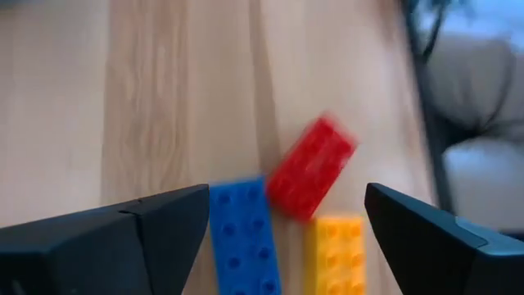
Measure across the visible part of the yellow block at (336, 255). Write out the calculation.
Physical size ~ 3.5 cm
Edges: (304, 255), (365, 255)
Size in pixels = 365 - 304 = 61 px
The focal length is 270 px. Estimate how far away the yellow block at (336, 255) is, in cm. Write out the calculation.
Distance from the camera = focal length * physical size / size in pixels = 270 * 3.5 / 61 = 15.5 cm
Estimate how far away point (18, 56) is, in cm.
14.4
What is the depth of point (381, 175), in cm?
19.9
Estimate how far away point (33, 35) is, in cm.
14.8
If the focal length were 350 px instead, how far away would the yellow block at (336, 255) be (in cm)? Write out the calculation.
Distance from the camera = focal length * physical size / size in pixels = 350 * 3.5 / 61 = 20.1 cm
